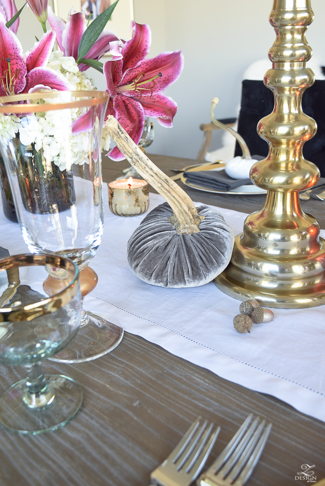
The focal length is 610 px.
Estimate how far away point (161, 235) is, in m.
0.752
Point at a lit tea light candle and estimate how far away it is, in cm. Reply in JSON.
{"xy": [128, 196], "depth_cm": 97.3}
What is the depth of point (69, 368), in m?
0.640
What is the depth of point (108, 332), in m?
0.686
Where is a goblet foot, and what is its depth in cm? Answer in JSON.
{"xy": [92, 340], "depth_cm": 67.4}
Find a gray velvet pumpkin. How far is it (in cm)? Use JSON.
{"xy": [180, 249], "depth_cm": 73.6}
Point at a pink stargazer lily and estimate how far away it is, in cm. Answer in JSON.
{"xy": [141, 85], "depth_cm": 81.9}
